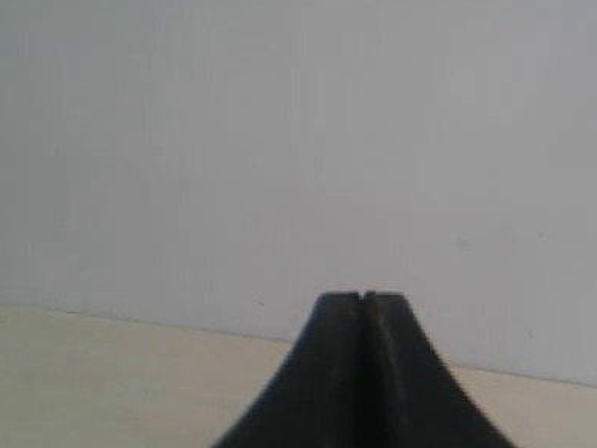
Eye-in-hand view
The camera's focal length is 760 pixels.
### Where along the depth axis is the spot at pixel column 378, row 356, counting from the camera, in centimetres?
9.7 centimetres

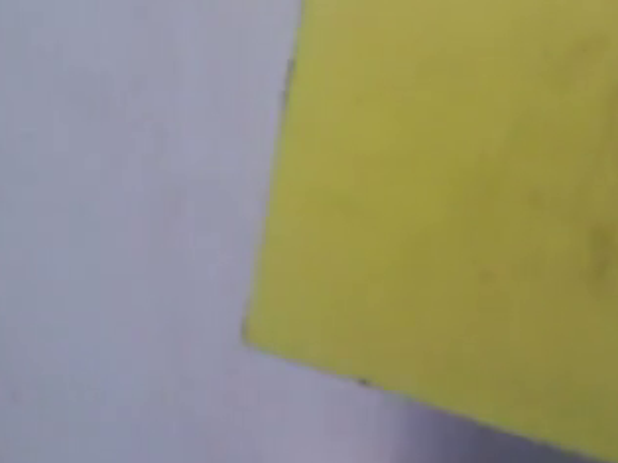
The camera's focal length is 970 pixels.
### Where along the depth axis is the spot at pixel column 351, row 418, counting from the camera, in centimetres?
28.5 centimetres

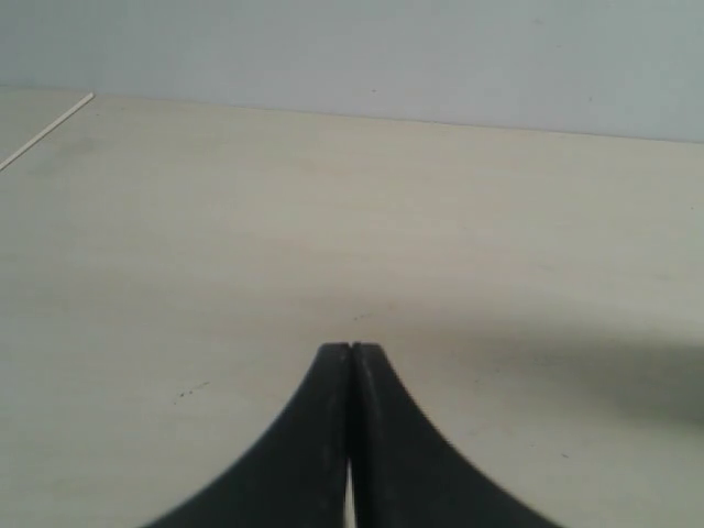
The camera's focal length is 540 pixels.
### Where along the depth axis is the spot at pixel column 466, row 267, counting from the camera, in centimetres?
43.4 centimetres

